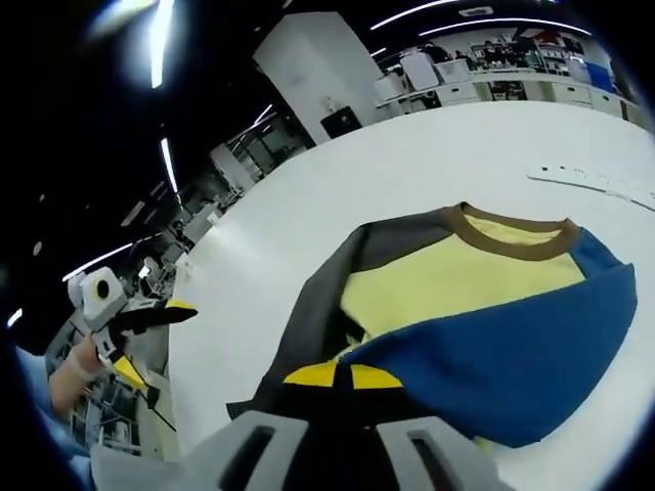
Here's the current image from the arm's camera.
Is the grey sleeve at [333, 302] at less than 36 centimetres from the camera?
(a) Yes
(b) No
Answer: (a)
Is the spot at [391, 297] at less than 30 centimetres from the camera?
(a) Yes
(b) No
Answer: (a)
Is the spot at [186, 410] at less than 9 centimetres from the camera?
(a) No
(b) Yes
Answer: (a)
